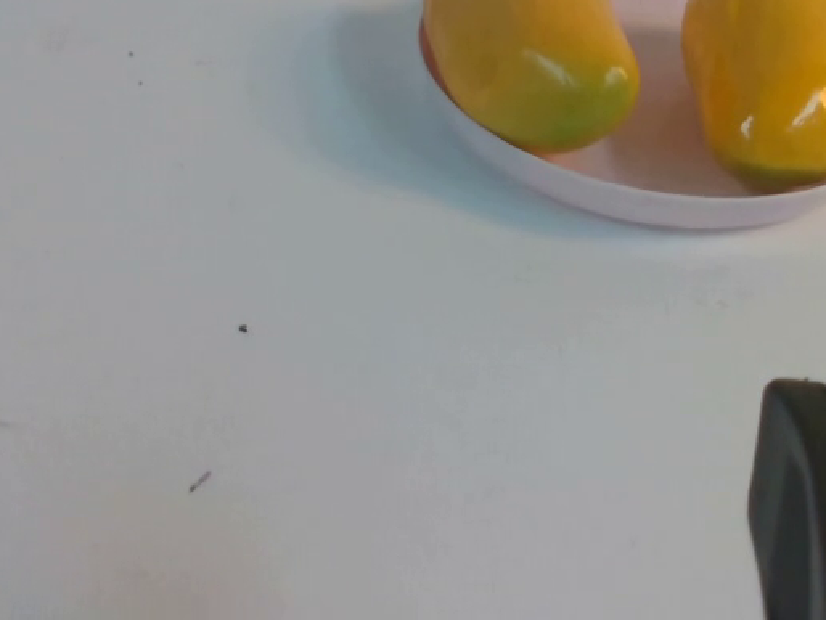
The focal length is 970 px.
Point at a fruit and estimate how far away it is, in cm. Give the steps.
Location: (529, 45)
Edge pixels: (437, 67), (609, 1)
Apparent span = sqrt((609 - 437)^2 + (67 - 1)^2) = 184 px
Actual span ≈ 6.3 cm
Depth = focal length * actual span / apparent span = 970 * 6.3 / 184 = 33.2 cm
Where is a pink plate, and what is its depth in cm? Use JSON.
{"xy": [651, 174], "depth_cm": 34.7}
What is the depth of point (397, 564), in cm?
23.1
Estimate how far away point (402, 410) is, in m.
0.26
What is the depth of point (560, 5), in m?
0.32
